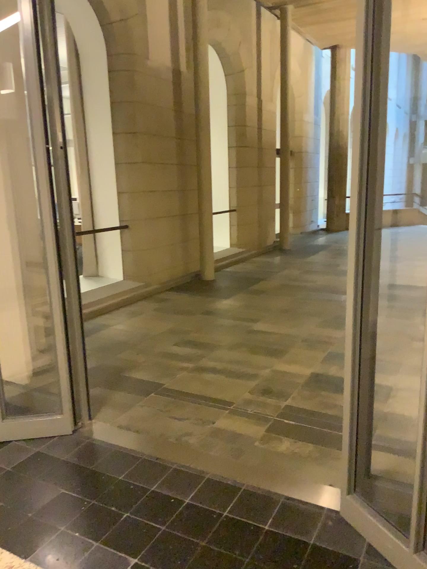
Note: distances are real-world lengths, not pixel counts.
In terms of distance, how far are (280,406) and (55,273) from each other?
167cm

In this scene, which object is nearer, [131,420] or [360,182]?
[360,182]

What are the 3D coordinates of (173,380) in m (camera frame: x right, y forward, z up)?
(-0.30, 3.59, -0.77)

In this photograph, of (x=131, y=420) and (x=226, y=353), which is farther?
(x=226, y=353)

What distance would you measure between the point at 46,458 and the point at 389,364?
2.67 meters

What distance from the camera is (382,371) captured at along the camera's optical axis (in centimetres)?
373

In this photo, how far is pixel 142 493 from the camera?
229cm

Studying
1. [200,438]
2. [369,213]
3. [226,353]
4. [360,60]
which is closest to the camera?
[360,60]

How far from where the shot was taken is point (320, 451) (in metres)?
2.62

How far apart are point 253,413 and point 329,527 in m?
1.07

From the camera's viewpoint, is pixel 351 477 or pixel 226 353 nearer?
pixel 351 477

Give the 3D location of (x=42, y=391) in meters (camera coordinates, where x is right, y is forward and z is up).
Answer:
(-1.22, 3.39, -0.81)

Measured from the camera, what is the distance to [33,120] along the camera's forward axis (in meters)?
2.53

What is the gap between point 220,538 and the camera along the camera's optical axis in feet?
6.57

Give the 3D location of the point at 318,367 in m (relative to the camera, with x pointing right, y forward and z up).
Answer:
(0.84, 3.78, -0.71)

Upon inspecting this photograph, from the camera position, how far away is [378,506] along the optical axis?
2139 millimetres

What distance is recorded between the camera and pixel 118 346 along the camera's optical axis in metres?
4.36

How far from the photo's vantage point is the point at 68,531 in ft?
6.76

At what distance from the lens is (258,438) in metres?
2.76

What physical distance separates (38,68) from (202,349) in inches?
103

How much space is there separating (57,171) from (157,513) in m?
1.82

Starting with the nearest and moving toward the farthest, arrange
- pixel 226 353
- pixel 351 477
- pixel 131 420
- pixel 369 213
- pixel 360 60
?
pixel 360 60
pixel 369 213
pixel 351 477
pixel 131 420
pixel 226 353

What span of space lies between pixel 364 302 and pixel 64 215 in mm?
1694
